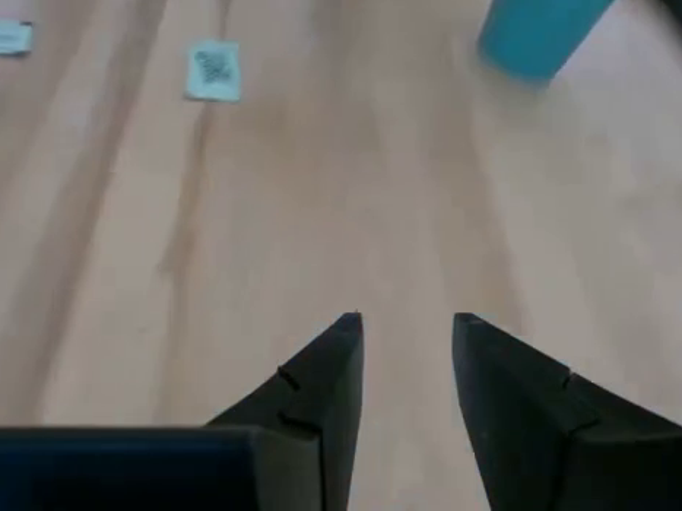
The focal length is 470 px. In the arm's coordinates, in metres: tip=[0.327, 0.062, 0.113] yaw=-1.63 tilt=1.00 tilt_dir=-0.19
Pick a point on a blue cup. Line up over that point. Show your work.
Blue cup: at (541, 21)
Going straight down, the gripper lands at: (330, 453)
Offset right in the picture ~ 0.143 m
Offset up in the picture ~ 0.304 m
Picture right, in the arm's axes = (cos(yaw), sin(yaw)) = (cos(-1.63), sin(-1.63)) = (-0.059, -0.998)
Picture up, in the arm's axes = (-sin(yaw), cos(yaw)) = (0.998, -0.059)
Move = offset right * picture right + offset up * picture up = 0.143 * (-0.059, -0.998) + 0.304 * (0.998, -0.059) = (0.295, -0.161) m
Target = tip + move = (0.327, 0.062) + (0.295, -0.161) = (0.622, -0.099) m
Distance to move = sqrt(0.295**2 + (-0.161)**2) = 0.336 m
Already lined up (within 0.02 m)? 0.336 >= 0.02, so no
